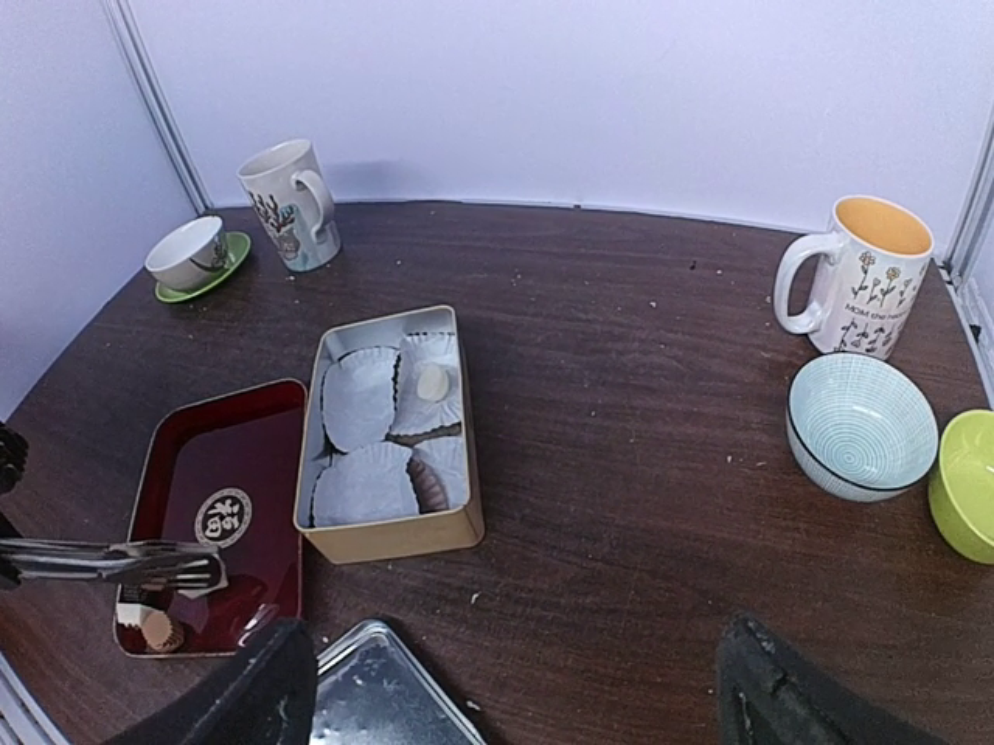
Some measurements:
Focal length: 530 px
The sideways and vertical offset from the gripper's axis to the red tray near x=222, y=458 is 246 millimeters to the left and 147 millimeters down.
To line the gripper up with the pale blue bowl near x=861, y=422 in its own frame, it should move 254 millimeters to the right and 76 millimeters down.
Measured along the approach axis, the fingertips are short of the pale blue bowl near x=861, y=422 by 214 millimeters.
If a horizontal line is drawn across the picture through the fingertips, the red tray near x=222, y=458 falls above it.
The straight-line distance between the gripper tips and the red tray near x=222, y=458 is 399 millimeters.
